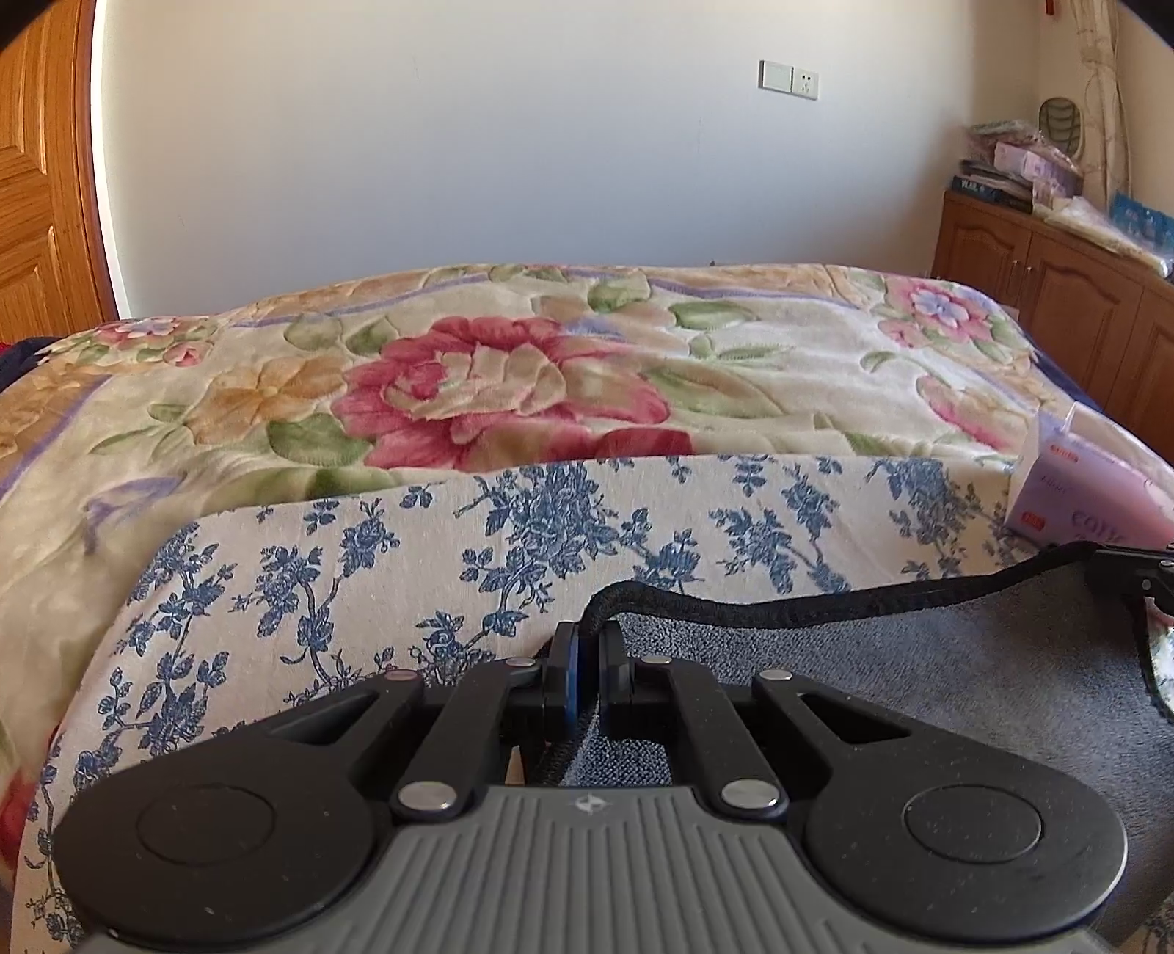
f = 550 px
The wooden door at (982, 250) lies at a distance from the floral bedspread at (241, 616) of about 70in.
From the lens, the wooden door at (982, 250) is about 45in away.
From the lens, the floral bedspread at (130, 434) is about 14in away.
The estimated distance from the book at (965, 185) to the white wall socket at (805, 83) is 23in.
